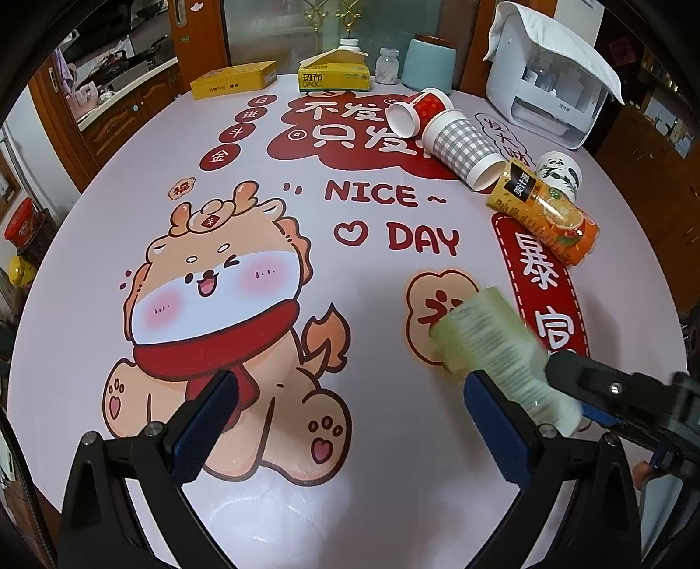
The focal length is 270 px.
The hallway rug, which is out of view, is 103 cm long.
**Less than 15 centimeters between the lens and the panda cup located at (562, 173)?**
No

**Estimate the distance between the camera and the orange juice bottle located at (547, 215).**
~20.6 centimeters

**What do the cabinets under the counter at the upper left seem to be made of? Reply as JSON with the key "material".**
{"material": "wood"}

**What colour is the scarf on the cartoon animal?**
The cartoon animal's scarf is red.

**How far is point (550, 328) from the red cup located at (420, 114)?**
~29.1 centimeters

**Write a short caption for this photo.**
Robot gripper jaws reach over a cartoon-printed table with cups and a drink bottle lying on it.

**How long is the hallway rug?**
The hallway rug is 103 cm long.

